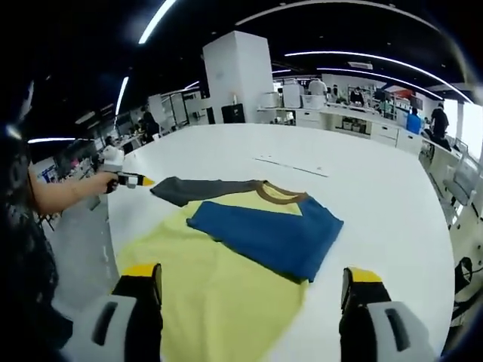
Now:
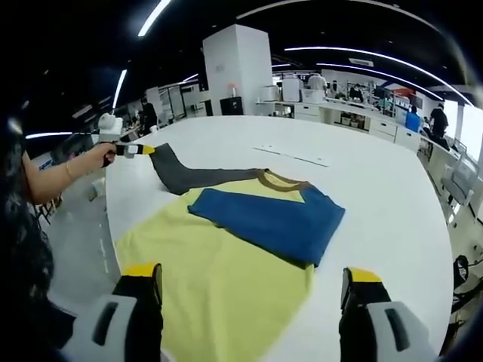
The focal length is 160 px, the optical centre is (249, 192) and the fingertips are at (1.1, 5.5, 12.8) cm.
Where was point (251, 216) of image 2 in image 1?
[248, 230]
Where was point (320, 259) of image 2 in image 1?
[315, 274]
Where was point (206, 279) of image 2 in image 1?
[202, 292]
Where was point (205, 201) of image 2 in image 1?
[204, 214]
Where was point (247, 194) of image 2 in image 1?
[245, 208]
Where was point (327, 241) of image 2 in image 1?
[324, 255]
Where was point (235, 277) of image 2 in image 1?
[230, 291]
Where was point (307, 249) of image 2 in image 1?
[303, 263]
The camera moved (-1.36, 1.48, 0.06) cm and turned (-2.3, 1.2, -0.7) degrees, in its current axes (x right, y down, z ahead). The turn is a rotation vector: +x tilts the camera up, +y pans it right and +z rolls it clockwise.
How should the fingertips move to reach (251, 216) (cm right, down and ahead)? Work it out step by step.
Match in image 1: (248, 230)
Lens distortion: small
With the camera's turn undone = (248, 230) rotated by (2.3, -1.2, 0.7) degrees = (244, 223)
Shift in x = 244 - 251 = -7 px, too small to triangulate
Depth by eye ≈ 30.4 cm
Right of the camera = (x - centre x) × depth / focal length = (251 - 249) × 30.4 / 160 = 0.4 cm
Down from the camera = (y - centre y) × depth / focal length = (216 - 192) × 30.4 / 160 = 4.6 cm
From the fingertips = (right, down, depth) - fingertips = (0.4, 4.6, 30.4) - (1.1, 5.5, 12.8) = (-0.7, -0.9, 17.6) cm
Between the fingers? no
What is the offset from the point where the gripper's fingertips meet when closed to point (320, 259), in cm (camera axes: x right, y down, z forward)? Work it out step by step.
Match in image 1: (315, 274)
Lens distortion: significant, but it mostly cancels in the depth
With the camera's turn undone = (315, 274) rotated by (2.3, -1.2, 0.7) degrees = (309, 266)
Shift in x = 309 - 320 = -11 px
Pixels from centre = 309 - 249 = 60 px
Depth = (focal length × move right - pixels from centre × move ahead) / shift = (160 × (-1.36) - 60 × 0.06) / (-11) = (-217.6 - 3.6) / (-11) = -221.2 / (-11) = 20.1 cm
Right of the camera ≈ 10.3 cm
Down from the camera ≈ 9.8 cm
From the fingertips = (right, down, depth) - fingertips = (10.3, 9.8, 20.1) - (1.1, 5.5, 12.8) = (9.2, 4.3, 7.3) cm
Between the fingers? no
